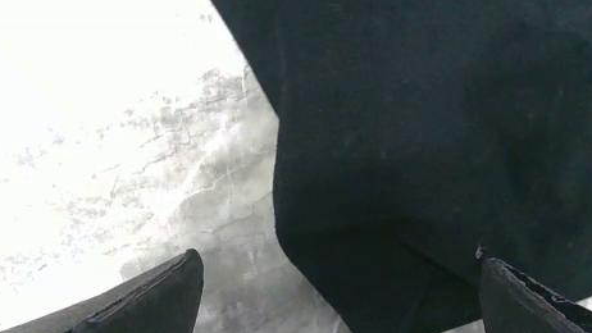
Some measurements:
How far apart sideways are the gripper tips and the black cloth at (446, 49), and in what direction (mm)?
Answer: Right: 36 mm
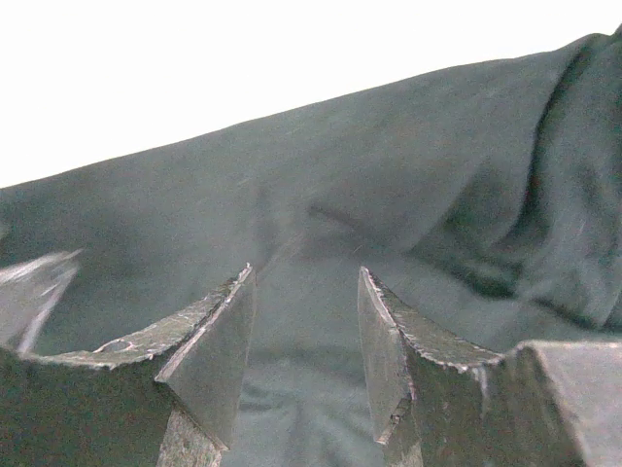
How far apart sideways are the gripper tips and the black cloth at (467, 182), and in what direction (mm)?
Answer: Right: 77 mm
